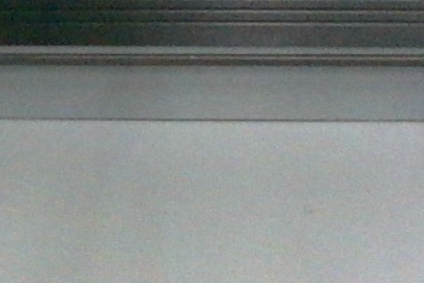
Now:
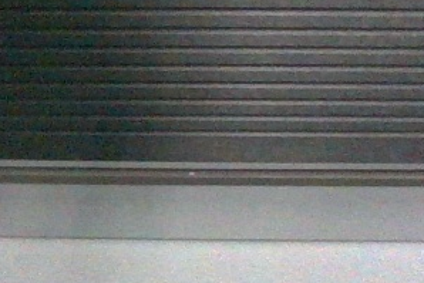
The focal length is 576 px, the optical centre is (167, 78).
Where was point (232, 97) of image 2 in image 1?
[224, 0]
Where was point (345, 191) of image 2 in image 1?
[310, 81]
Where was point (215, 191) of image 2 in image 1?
[213, 82]
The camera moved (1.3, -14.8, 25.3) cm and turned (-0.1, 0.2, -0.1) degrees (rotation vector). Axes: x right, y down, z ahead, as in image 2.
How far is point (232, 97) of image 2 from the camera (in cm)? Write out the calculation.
In image 1: (224, 0)
Lens distortion: small
Corrected for the turn = (224, 0) rotated by (0.1, -0.2, 0.1) degrees = (222, -1)
Parallax in y = -1 - 97 = -98 px
Pixels from centre = -1 - 78 = -79 px
Depth = (focal length * move down - pixels from centre * move ahead) / parallax = (576 * (-14.8) - (-79) * 25.3) / (-98) = (-8524.8 - (-1998.7)) / (-98) = -6526.1 / (-98) = 66.6 cm
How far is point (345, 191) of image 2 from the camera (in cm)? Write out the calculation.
In image 1: (310, 81)
Lens distortion: small
Corrected for the turn = (310, 81) rotated by (0.1, -0.2, 0.1) degrees = (308, 80)
Parallax in y = 80 - 191 = -111 px
Pixels from centre = 80 - 78 = 2 px
Depth = (focal length * move down - pixels from centre * move ahead) / parallax = (576 * (-14.8) - 2 * 25.3) / (-111) = (-8524.8 - 50.6) / (-111) = -8575.4 / (-111) = 77.3 cm
